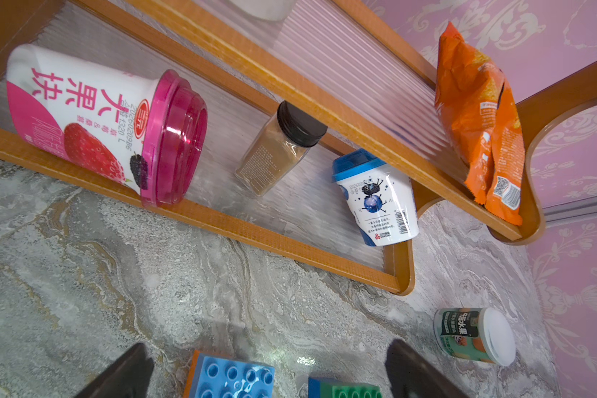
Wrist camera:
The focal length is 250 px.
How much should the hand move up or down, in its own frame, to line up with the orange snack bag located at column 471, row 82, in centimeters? 8.8 up
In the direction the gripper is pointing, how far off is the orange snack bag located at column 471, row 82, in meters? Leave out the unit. 0.165
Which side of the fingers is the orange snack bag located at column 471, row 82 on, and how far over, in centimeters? 16.8 right
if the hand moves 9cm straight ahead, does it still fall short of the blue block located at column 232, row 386 no
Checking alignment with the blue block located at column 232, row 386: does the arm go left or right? left
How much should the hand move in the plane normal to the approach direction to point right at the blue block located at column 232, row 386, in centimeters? 2.9 left, 11.0 down
